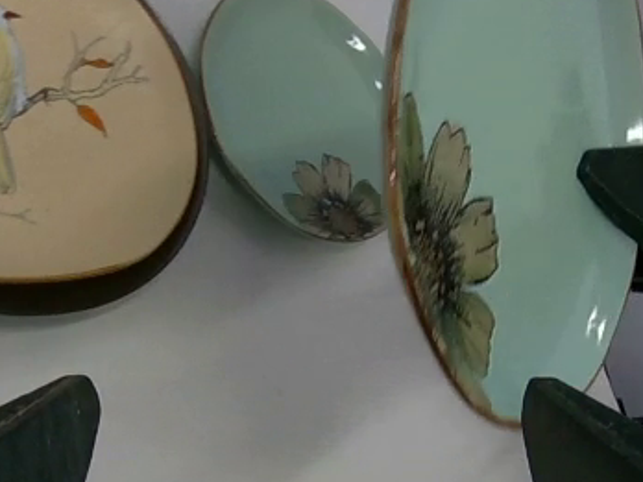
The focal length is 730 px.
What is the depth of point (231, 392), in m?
0.442
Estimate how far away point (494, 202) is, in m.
0.244
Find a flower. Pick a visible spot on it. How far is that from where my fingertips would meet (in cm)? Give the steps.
Where the fingertips would meet: pixel (309, 390), depth ≈ 14.9 cm
Flower: pixel (340, 213), depth ≈ 52.4 cm
Ahead = object depth - fingertip depth = 52.4 - 14.9 = 37.5 cm
Right of the fingertips ≈ 0.9 cm
Down from the fingertips ≈ -8.6 cm
Total distance = sqrt(ahead^2 + right^2 + down^2) = sqrt(37.5^2 + 0.9^2 + (-8.6)^2) = 38.5 cm
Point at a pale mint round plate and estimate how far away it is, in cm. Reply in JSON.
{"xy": [292, 74], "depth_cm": 53.5}
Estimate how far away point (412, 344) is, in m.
0.561
